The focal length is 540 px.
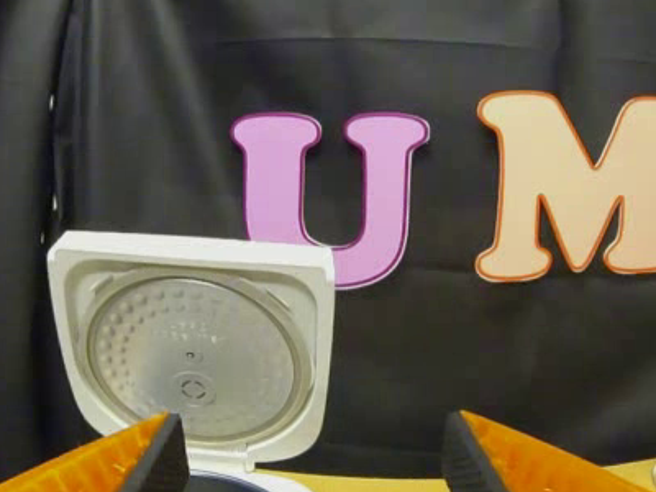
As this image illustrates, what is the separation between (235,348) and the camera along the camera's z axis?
41.3cm

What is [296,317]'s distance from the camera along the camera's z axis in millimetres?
402

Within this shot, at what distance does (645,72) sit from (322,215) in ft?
1.836

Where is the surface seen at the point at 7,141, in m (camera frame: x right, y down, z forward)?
(-0.470, -0.161, 0.650)

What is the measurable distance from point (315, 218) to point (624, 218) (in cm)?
46.4

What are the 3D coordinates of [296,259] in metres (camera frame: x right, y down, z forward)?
(-0.023, 0.012, 0.383)

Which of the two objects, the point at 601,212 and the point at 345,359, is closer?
the point at 601,212

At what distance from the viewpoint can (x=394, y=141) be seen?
2.394ft

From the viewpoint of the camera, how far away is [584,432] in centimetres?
74.8

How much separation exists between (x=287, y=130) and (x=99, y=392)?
20.60 inches

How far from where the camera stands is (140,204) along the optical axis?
2.575ft

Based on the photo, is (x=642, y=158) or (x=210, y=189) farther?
(x=210, y=189)

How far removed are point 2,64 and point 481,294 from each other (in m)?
0.807

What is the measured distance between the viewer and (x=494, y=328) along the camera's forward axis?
74.3 cm

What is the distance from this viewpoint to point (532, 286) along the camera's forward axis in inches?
28.46

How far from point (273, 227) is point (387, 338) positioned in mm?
260

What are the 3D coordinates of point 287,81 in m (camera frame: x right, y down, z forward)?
(-0.062, -0.287, 0.767)

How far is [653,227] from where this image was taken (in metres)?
0.674

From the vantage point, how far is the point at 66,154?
0.751 meters

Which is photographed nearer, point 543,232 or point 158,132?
point 543,232

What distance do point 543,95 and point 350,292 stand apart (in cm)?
42.9
